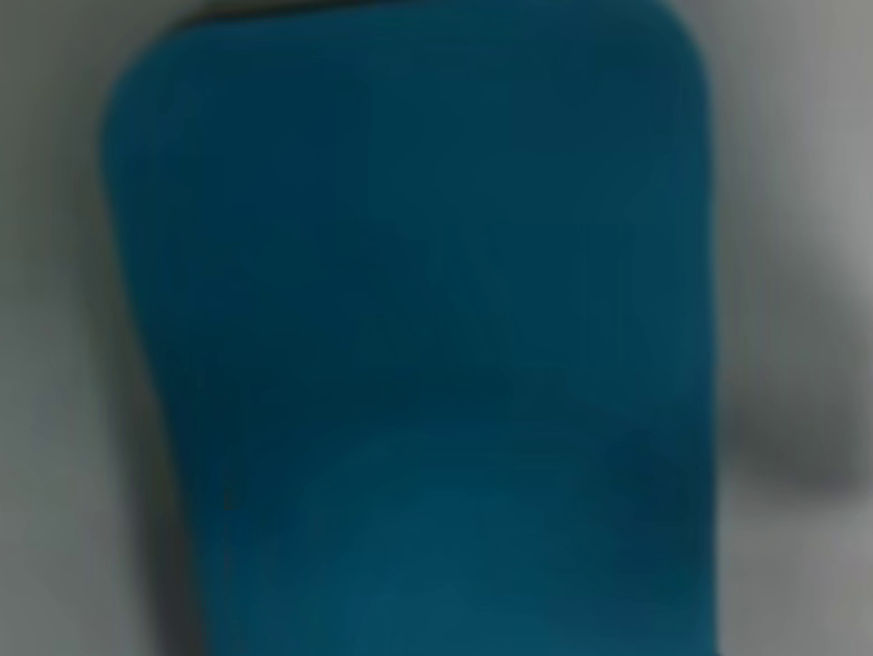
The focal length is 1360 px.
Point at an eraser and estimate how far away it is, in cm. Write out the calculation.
Location: (421, 424)
Endpoints: (164, 428), (712, 410)
Size in pixels = √((712 - 164)² + (428 - 410)²) = 548 px
Physical size ≈ 4.5 cm
Depth = focal length × physical size / size in pixels = 1360 × 4.5 / 548 = 11.2 cm
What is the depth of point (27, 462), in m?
0.12
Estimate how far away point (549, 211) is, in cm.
10.6
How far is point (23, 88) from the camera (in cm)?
10.4
